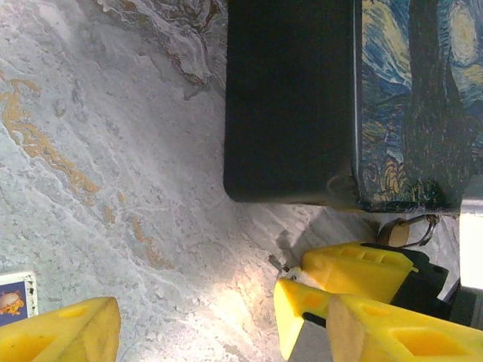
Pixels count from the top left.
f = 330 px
(1) Splitting the photo into two halves along a vertical line through the gripper, is the padlock at column 406, row 231 missing from the right or left part?
Solution: left
(2) To approach the padlock at column 406, row 231 from its side facing away from the gripper, should you come in from the left or right, in the camera's view?
Solution: right
